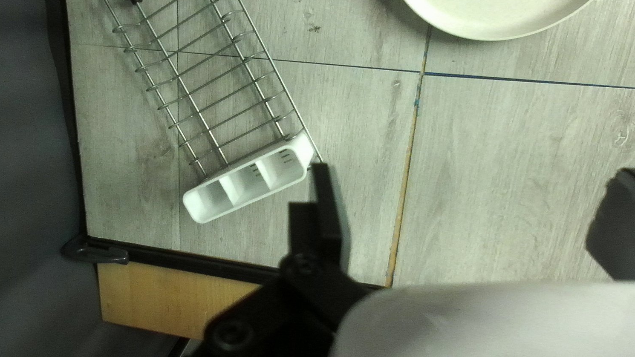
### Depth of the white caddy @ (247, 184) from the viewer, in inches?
21.5 in

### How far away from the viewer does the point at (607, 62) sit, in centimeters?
53.1 cm

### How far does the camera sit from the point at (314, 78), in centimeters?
57.7 cm

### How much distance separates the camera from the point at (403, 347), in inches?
2.8 in

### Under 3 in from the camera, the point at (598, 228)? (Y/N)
N

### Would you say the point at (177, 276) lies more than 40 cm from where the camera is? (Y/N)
Y

